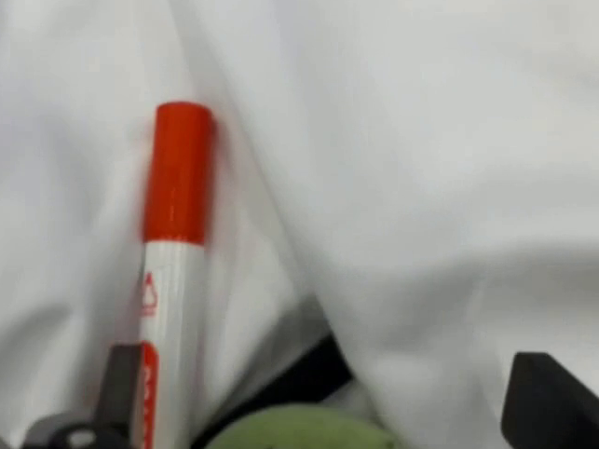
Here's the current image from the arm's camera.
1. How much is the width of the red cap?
Somewhere near 1.6 cm.
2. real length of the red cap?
Estimated 3.7 cm.
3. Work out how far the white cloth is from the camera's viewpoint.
Roughly 16.4 cm.
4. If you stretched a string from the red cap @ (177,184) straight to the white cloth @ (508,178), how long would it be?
Just about 8.1 cm.
